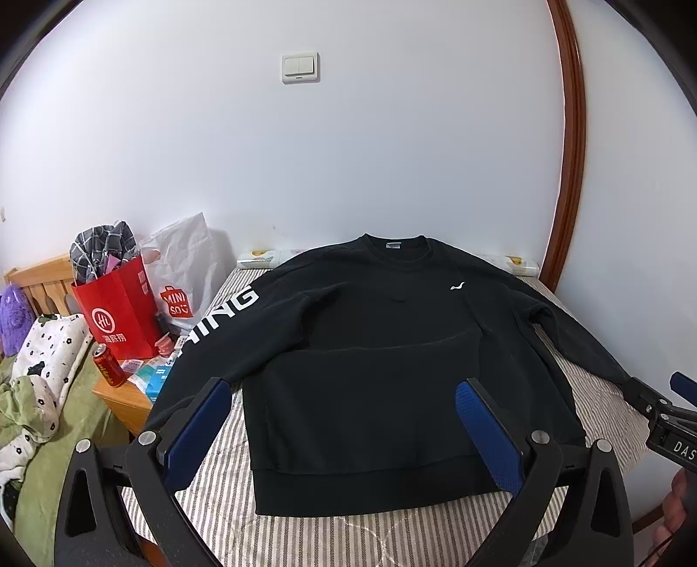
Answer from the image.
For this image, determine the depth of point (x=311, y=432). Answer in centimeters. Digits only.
27.9
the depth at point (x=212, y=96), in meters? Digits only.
0.460
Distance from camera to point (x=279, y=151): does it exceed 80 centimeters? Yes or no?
no
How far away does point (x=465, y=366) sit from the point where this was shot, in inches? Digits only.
14.1
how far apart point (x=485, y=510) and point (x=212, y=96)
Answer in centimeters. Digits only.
91.6
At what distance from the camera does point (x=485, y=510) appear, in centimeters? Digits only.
19.1
